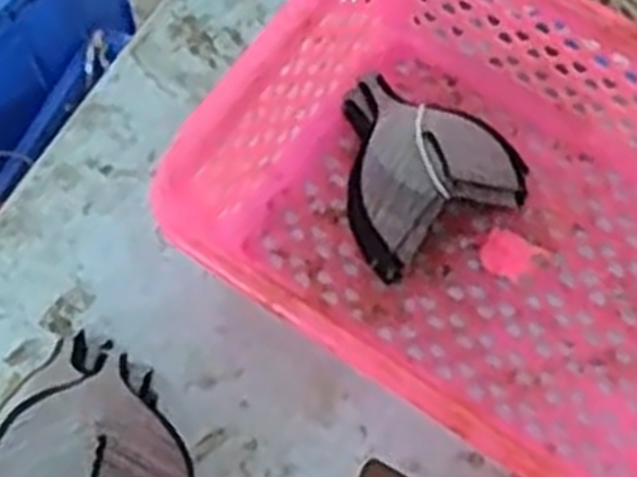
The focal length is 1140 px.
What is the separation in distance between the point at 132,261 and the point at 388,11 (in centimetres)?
23.7

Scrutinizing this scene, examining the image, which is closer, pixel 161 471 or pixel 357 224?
pixel 161 471

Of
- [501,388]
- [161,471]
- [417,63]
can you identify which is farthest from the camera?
[417,63]

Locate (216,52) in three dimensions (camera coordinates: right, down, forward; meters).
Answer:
(-0.071, -0.131, 0.797)

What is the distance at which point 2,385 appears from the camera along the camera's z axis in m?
0.700

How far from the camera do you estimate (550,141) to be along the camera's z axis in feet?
2.488

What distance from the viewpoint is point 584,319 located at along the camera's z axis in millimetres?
707

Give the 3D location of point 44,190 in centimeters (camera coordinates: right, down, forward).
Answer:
(-18.0, -3.2, 75.1)

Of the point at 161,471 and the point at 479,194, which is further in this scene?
the point at 479,194

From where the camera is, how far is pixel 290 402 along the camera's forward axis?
696 mm

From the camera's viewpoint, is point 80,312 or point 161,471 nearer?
point 161,471

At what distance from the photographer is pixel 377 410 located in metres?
0.690

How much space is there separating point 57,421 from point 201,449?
96 millimetres

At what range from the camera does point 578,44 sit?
0.724 meters

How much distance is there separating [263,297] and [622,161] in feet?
0.911

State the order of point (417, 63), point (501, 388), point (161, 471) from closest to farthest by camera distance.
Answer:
1. point (161, 471)
2. point (501, 388)
3. point (417, 63)

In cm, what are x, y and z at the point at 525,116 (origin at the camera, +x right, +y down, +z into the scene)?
(13.8, -8.2, 76.3)

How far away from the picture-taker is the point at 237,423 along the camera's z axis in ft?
2.260

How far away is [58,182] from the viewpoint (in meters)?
0.753

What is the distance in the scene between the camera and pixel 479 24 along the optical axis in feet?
2.474

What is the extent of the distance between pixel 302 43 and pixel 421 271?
0.162 metres

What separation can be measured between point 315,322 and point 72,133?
252 millimetres

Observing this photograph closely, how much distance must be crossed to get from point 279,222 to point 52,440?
206mm
